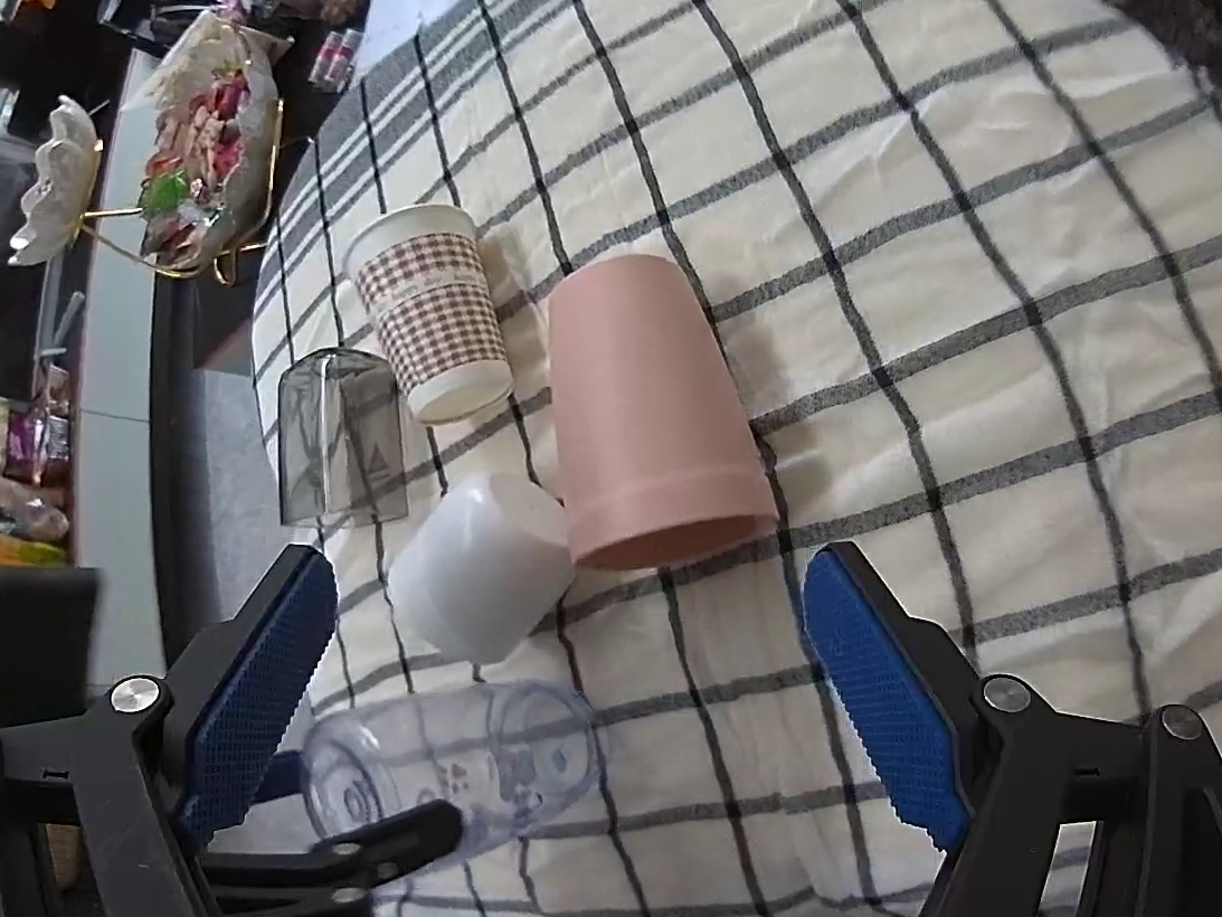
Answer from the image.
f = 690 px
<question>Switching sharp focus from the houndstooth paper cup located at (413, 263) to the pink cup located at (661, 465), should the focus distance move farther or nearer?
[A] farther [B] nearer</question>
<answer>[B]</answer>
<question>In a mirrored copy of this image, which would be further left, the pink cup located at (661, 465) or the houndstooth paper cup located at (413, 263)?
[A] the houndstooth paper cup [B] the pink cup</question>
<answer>[B]</answer>
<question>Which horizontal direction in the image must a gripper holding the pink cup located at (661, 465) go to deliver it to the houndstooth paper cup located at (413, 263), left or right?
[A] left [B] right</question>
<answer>[A]</answer>
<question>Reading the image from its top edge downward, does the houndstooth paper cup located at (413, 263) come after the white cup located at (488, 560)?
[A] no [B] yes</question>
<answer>[A]</answer>
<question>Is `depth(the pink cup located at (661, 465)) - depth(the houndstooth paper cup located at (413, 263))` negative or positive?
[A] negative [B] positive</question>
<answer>[A]</answer>
